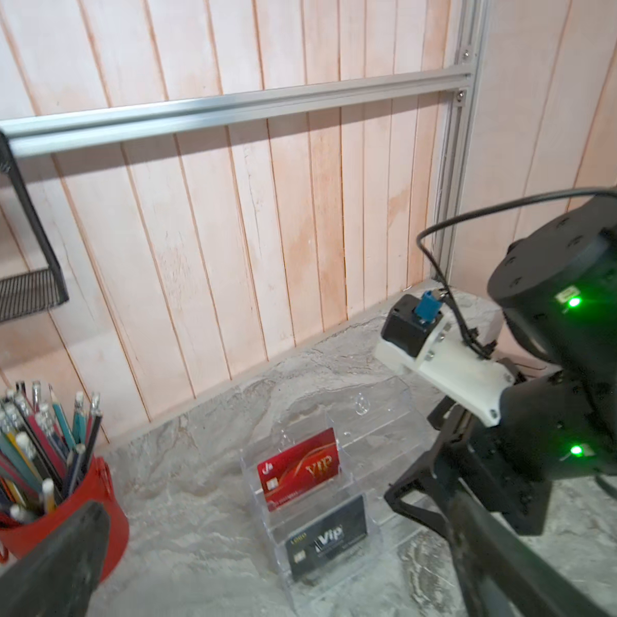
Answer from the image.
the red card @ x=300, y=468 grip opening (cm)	4.6
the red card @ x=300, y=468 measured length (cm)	8.2
